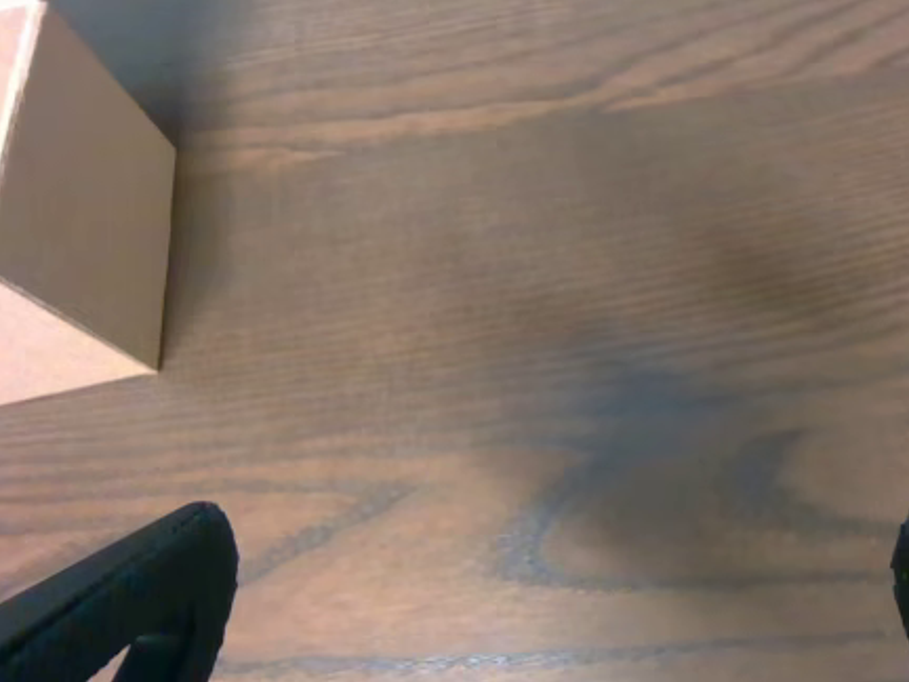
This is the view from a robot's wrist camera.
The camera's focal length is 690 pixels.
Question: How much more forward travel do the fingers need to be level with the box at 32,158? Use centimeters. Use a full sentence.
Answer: Along the tool axis, the box at 32,158 sits beyond the tool tip by 18.2 cm.

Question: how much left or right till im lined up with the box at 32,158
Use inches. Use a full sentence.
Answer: The left/right gap between the gripper fingers and the box at 32,158 measures 7.9 in to the left.

